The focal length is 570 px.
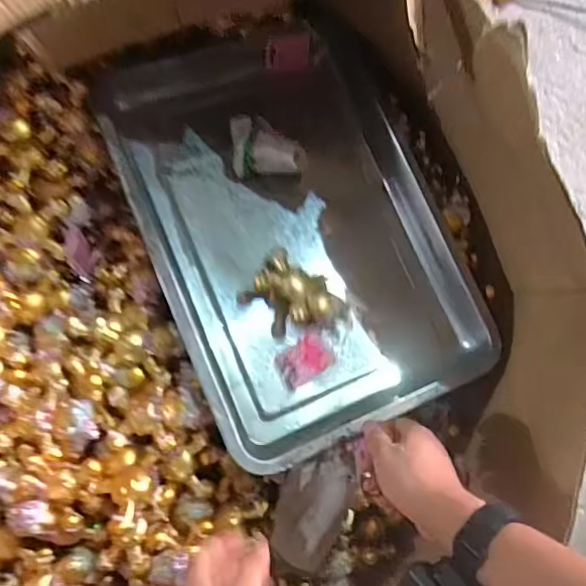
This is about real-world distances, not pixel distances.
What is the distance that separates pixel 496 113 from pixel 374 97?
0.25 m

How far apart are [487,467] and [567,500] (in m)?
0.17

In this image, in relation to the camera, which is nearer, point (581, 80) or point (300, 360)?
point (300, 360)

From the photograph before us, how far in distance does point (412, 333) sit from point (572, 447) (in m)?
0.28

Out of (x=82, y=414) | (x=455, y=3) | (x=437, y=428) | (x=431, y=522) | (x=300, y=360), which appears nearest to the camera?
(x=431, y=522)

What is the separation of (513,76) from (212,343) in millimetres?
399

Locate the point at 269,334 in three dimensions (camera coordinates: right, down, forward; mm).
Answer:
(-28, 49, 661)

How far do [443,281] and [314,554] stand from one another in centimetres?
35.8

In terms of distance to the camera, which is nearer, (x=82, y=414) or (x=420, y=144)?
(x=82, y=414)

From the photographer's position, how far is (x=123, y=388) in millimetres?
630

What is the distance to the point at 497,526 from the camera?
16.20 inches

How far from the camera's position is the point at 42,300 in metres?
0.68

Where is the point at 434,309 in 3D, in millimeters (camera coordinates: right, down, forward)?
(180, 21, 717)

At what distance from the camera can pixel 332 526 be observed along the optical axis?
2.173ft

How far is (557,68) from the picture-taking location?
1.21 metres

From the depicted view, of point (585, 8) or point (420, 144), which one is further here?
point (585, 8)

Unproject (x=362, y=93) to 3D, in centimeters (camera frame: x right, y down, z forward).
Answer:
(9.4, -26.9, 76.1)

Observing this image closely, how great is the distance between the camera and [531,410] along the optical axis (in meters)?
0.59

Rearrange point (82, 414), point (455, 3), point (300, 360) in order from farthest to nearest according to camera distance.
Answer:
point (300, 360) → point (82, 414) → point (455, 3)

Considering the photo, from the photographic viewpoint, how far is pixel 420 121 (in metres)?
0.77

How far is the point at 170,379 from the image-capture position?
632 mm

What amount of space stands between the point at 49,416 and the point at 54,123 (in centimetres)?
34.4

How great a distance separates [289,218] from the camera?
70.0cm
